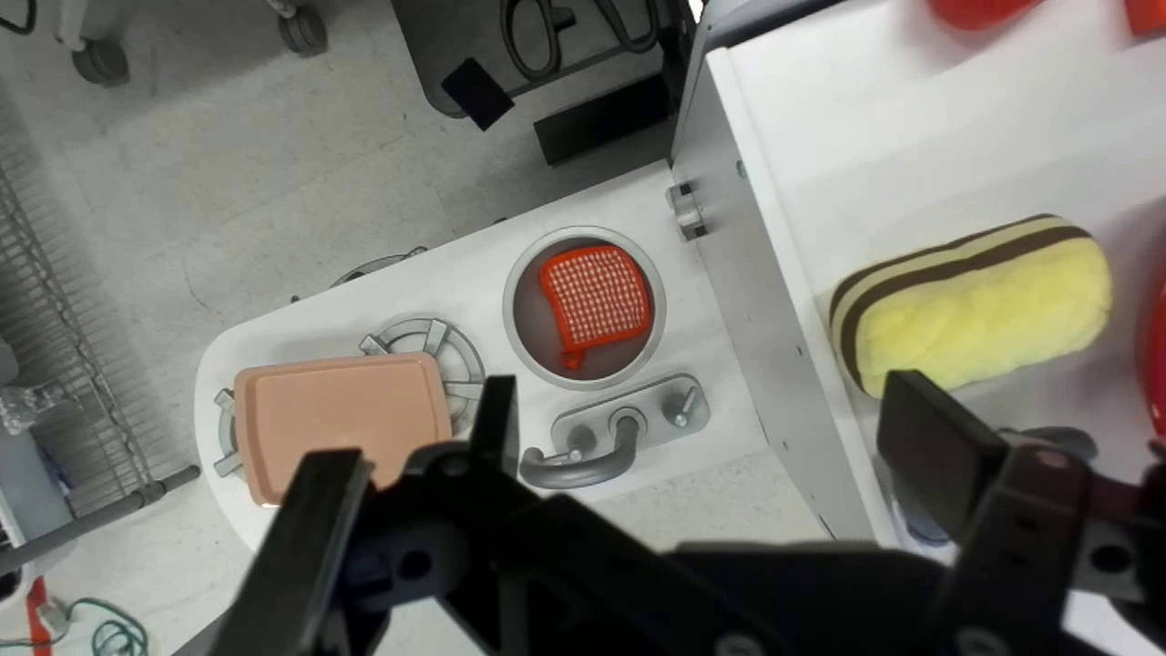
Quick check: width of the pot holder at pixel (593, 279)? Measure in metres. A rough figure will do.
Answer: 0.10 metres
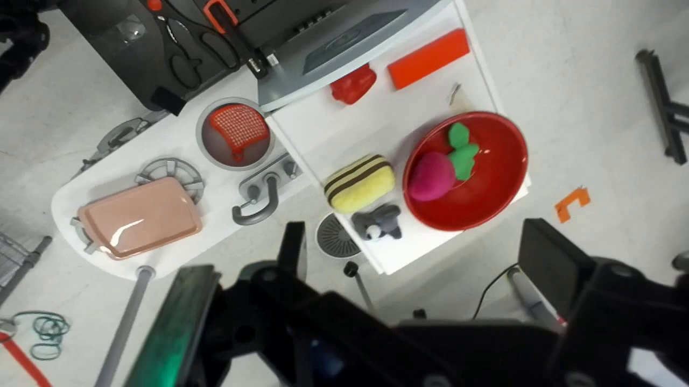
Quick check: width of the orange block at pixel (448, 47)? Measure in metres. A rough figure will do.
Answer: 0.03 metres
